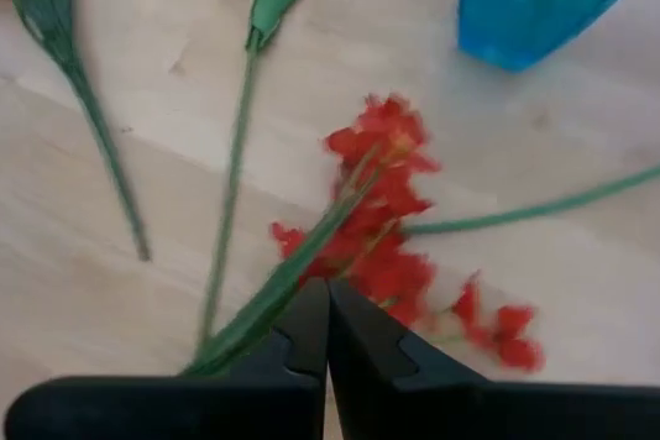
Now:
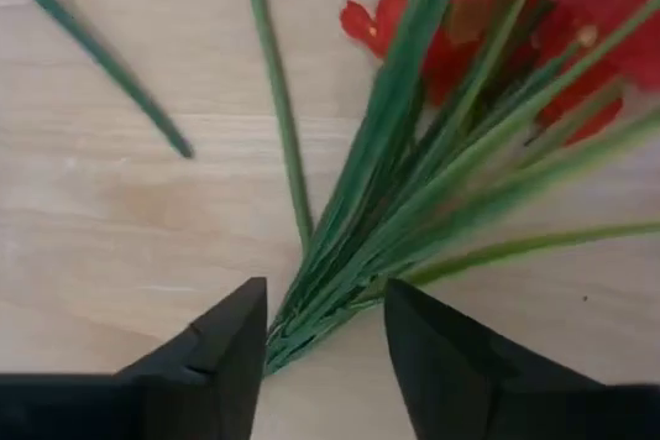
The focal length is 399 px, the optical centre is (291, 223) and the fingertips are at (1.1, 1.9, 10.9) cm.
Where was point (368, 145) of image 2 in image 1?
[258, 302]
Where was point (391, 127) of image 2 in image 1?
[272, 301]
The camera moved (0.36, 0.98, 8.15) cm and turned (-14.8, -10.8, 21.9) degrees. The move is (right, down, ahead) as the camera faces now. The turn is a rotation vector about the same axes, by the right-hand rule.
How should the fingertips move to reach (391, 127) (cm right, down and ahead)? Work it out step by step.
Same point in image 1: (272, 301)
Lens distortion: small
Without the rotation = (272, 301) rotated by (14.8, 10.8, -21.9) degrees = (357, 187)
Parallax in y = 187 − 127 = 60 px
Pixels from centre = 187 − 223 = -36 px
Depth = (focal length × move down − pixels from centre × move ahead) / parallax = (399 × 0.98 − (-36) × 8.15) / 60 = (391.02 − (-293.4)) / 60 = 684.42 / 60 = 11.4 cm
Right of the camera = (x − centre x) × depth / focal length = (391 − 291) × 11.4 / 399 = 2.9 cm
Down from the camera = (y − centre y) × depth / focal length = (127 − 223) × 11.4 / 399 = -2.7 cm
From the fingertips = (right, down, depth) − fingertips = (2.9, -2.7, 11.4) − (1.1, 1.9, 10.9) = (1.8, -4.6, 0.5) cm
Between the fingers? no
